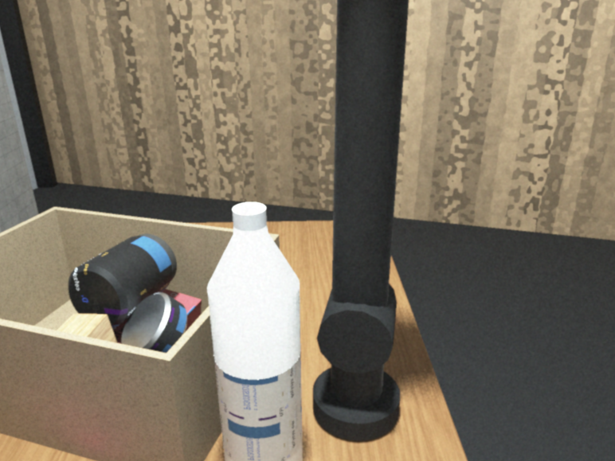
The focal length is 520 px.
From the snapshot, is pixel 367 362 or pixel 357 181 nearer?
pixel 357 181

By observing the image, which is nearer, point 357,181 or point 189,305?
point 357,181

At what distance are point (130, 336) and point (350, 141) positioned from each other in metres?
0.356

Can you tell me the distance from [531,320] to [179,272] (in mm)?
1617

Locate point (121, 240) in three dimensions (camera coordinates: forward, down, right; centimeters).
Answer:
(83.3, 1.5, -30.1)

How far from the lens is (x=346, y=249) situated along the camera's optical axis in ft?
1.771

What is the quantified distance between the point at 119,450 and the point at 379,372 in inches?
12.08

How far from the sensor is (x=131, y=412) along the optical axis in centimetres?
53.6

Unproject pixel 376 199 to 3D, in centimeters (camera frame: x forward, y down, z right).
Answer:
(51.2, -3.1, 6.8)

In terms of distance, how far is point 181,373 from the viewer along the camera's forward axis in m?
0.513

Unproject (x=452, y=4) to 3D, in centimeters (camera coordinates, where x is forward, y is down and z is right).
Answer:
(244.5, -106.8, 68.2)

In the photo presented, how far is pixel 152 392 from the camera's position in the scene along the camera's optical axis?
0.514m

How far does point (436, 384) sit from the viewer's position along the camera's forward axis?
2.310ft

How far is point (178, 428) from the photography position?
20.63 inches

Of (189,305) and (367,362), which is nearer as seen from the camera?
(367,362)

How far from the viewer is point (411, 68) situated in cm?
261.0

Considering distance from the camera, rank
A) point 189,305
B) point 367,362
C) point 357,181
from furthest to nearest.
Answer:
point 189,305, point 367,362, point 357,181

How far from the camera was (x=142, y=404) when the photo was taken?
526mm

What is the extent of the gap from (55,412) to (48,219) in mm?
370

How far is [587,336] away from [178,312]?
1.774 meters

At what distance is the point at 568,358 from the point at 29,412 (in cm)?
172.5

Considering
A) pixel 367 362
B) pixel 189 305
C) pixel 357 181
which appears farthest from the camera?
pixel 189 305

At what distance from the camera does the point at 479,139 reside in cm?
265.0
